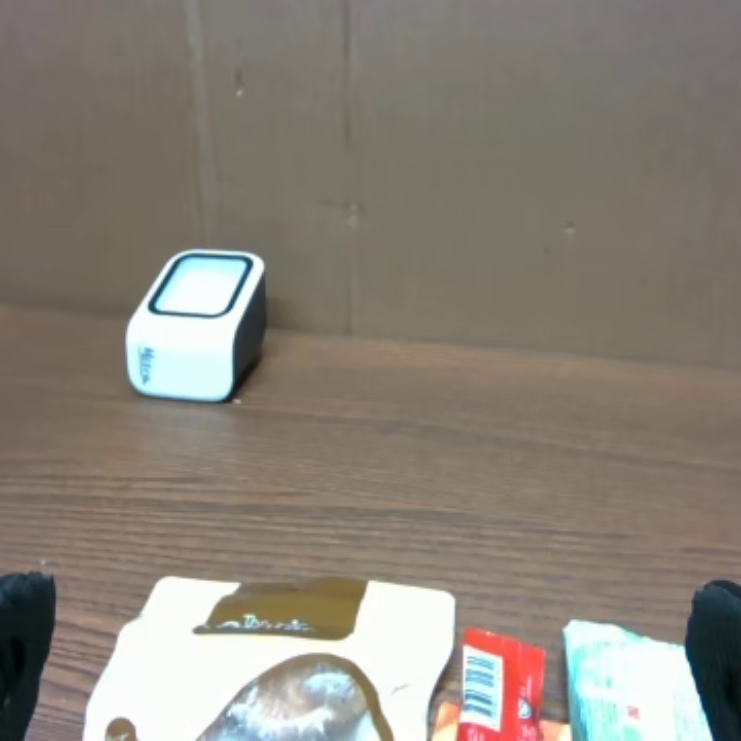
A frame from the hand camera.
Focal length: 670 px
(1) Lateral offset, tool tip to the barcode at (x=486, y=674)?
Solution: right by 4.3 cm
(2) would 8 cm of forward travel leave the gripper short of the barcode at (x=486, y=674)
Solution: yep
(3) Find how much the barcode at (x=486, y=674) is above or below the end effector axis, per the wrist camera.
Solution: down by 14.2 cm
